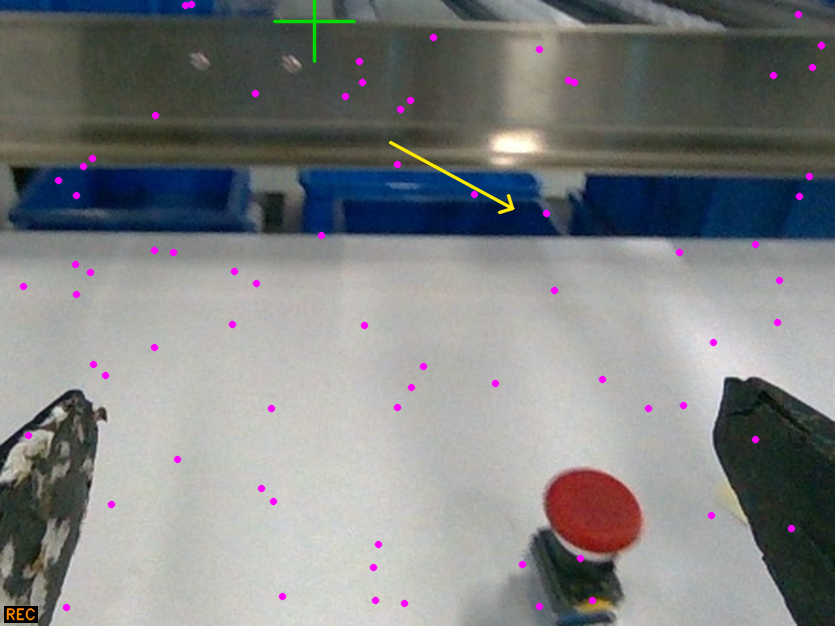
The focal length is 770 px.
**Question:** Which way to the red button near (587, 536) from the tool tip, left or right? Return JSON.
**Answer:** {"estimate": "right"}

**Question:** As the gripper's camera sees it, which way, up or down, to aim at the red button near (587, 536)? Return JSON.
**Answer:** {"estimate": "down"}

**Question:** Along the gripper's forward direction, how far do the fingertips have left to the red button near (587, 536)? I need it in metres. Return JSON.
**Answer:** {"estimate_m": 0.118}

